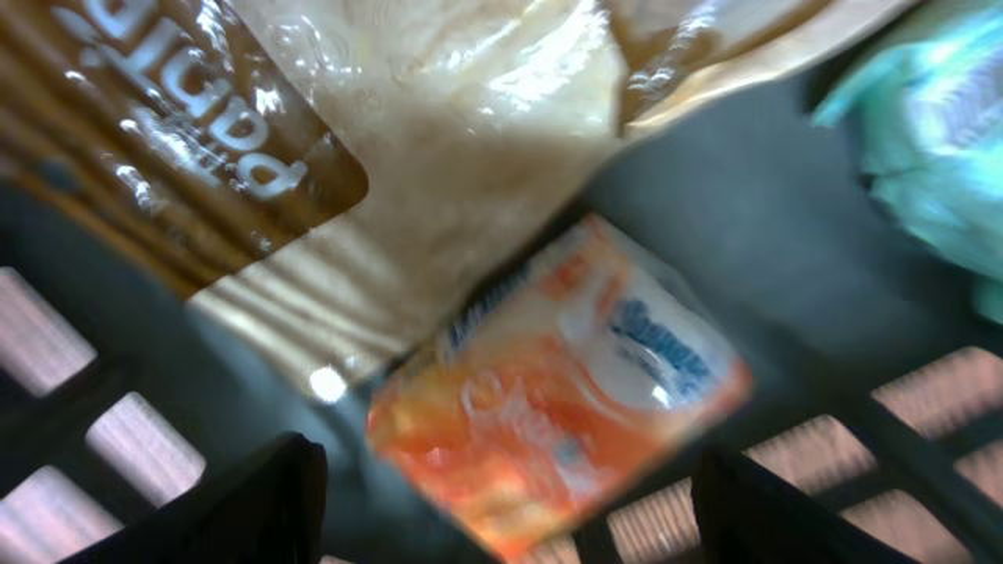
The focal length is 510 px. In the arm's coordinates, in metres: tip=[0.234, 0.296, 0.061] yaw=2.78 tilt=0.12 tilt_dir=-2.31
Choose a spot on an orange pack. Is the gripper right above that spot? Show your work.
Orange pack: pixel (580, 373)
Spot straight below the gripper: (495, 417)
Error right in the picture ≈ 0.018 m
Error up in the picture ≈ 0.011 m
Picture right, in the arm's axes = (cos(yaw), sin(yaw)) = (cos(2.78), sin(2.78)) = (-0.935, 0.354)
Picture up, in the arm's axes = (-sin(yaw), cos(yaw)) = (-0.354, -0.935)
Move = error right × picture right + error up × picture up = 0.018 × (-0.935, 0.354) + 0.011 × (-0.354, -0.935) = (-0.021, -0.004) m
Goal = tip + move = (0.234, 0.296) + (-0.021, -0.004) = (0.213, 0.292) m
Distance to move = √((-0.021)² + (-0.004)²) = 0.021 m
Lined up (within 0.02 m)? 0.021 ≥ 0.02, so no
